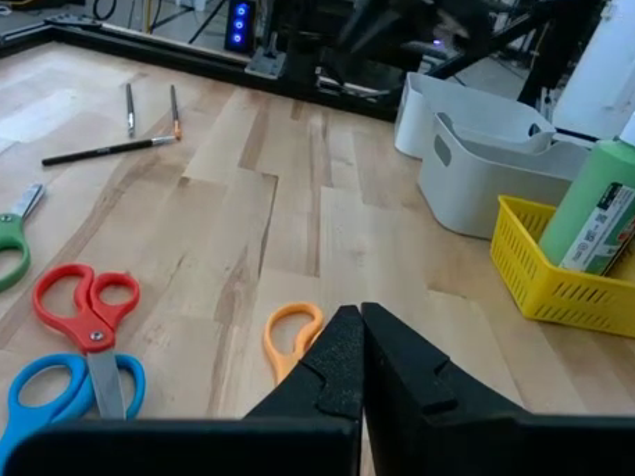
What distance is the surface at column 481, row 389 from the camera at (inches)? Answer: 2.6
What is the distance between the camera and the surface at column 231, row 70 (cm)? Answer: 69.3
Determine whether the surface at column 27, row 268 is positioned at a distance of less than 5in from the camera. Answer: No.
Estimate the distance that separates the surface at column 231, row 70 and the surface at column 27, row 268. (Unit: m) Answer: 0.507
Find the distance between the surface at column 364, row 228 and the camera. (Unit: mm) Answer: 411
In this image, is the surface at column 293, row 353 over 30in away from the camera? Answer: No.
